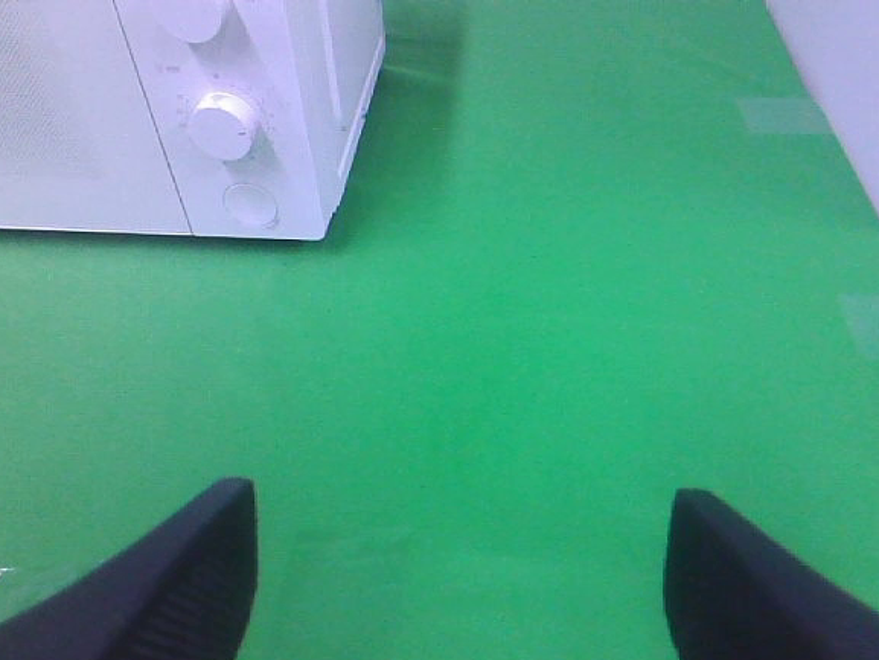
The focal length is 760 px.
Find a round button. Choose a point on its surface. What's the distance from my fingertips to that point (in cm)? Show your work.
Where the fingertips would meet: pixel (471, 536), depth ≈ 12.0 cm
Round button: pixel (223, 125), depth ≈ 43.9 cm
Ahead = object depth − fingertip depth = 43.9 − 12.0 = 31.9 cm
Right of the fingertips ≈ -14.1 cm
Down from the fingertips ≈ -15.3 cm
Distance = √(ahead² + right² + down²) = √(31.9² + (-14.1)² + (-15.3)²) = 38.1 cm
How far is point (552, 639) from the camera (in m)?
0.353
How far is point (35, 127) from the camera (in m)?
0.466
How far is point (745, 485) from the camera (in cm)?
40.8
